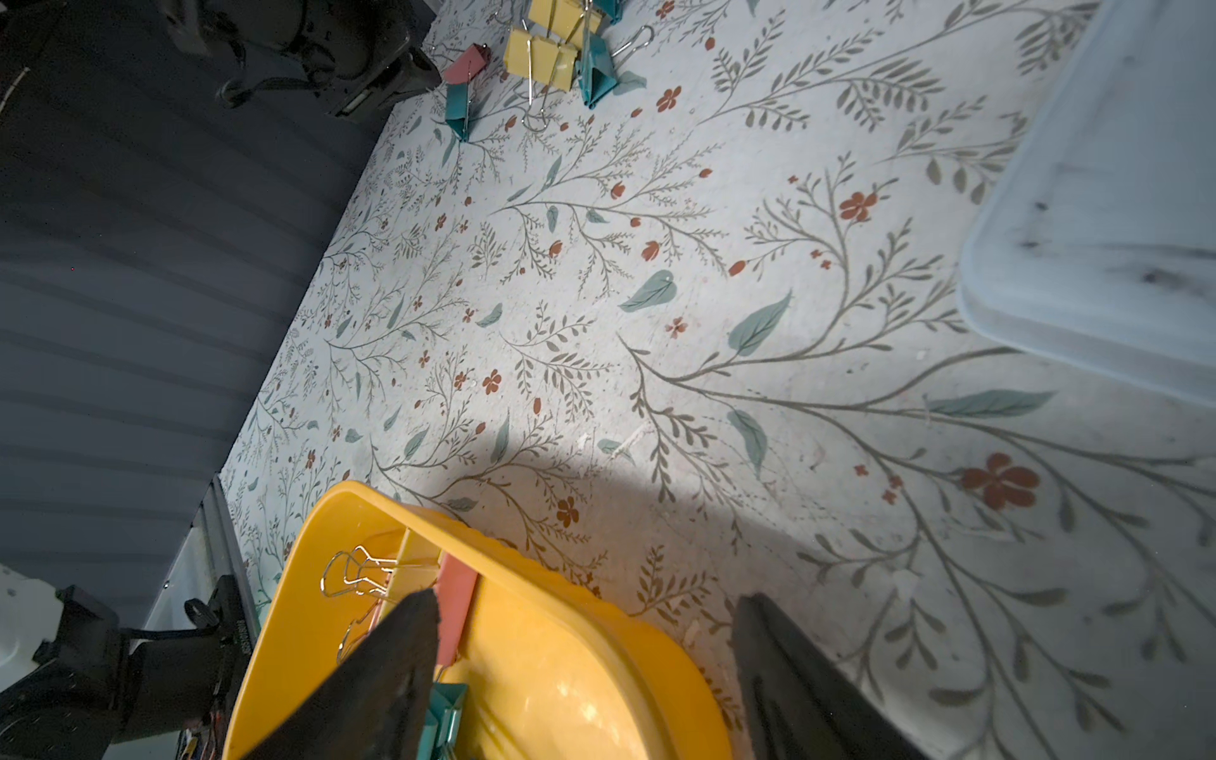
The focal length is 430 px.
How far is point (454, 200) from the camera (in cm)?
40.4
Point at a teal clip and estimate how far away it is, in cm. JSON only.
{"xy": [458, 117], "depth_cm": 42.1}
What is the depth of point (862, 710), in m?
0.06
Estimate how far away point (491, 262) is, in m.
0.33
